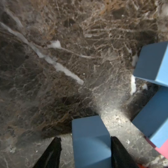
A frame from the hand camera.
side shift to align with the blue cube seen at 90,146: right: 0.5 centimetres
